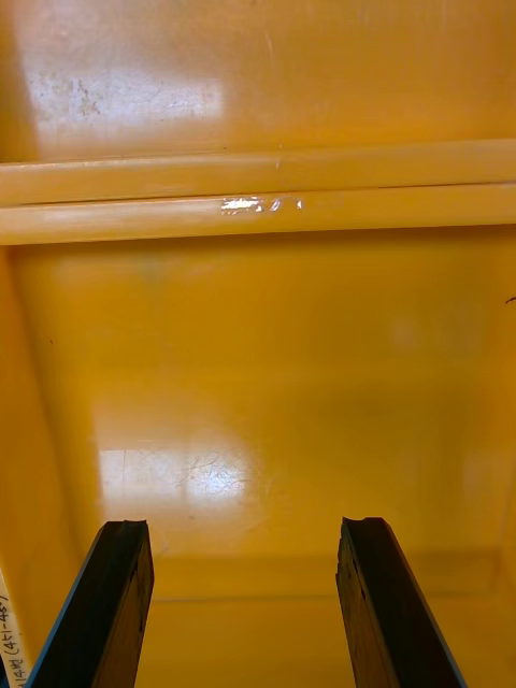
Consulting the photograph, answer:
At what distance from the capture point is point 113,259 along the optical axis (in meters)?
0.232

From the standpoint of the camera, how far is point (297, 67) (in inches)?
7.96

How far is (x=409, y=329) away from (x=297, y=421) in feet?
0.284

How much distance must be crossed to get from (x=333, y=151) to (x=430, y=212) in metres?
0.044

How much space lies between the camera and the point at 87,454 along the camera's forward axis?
0.892ft

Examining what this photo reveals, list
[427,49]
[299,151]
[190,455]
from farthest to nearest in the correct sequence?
[190,455] → [427,49] → [299,151]

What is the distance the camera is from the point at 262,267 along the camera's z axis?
0.232 metres

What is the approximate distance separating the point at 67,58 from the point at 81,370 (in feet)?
0.538

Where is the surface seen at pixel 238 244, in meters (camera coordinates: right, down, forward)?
(-0.005, -0.048, 0.229)

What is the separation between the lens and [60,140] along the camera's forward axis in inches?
8.41

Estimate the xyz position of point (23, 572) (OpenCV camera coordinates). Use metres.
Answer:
(-0.132, 0.140, 0.244)

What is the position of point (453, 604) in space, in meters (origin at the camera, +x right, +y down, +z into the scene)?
(0.149, 0.197, 0.303)

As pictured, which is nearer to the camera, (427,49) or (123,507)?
(427,49)

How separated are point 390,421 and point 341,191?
0.519ft

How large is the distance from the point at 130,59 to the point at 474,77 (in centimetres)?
16.7

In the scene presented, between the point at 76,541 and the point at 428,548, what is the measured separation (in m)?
0.246

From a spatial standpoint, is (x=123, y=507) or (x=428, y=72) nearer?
(x=428, y=72)

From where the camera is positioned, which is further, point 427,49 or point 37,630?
point 37,630

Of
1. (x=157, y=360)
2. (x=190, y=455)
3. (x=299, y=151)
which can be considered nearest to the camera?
(x=299, y=151)

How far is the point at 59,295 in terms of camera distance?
9.41 inches

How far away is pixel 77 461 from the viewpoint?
0.898ft

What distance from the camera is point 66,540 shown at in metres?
0.283

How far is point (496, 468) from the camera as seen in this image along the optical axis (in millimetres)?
272
